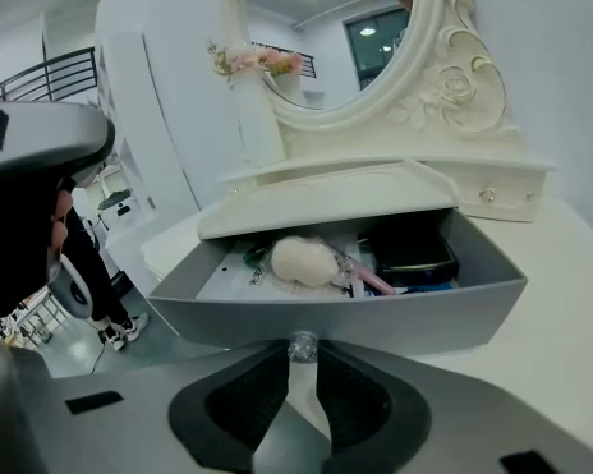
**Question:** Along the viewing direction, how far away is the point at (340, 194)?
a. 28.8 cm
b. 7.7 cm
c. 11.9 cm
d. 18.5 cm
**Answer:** d

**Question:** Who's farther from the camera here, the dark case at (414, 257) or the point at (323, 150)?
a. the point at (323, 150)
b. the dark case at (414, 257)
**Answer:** a

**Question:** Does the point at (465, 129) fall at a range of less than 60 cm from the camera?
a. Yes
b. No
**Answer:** a

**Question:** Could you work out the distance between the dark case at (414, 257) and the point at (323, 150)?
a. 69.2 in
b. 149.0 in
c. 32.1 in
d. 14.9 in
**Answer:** d

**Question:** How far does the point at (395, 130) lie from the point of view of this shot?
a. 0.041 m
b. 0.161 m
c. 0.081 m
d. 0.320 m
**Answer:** d

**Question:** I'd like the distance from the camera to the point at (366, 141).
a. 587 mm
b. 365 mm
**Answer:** b

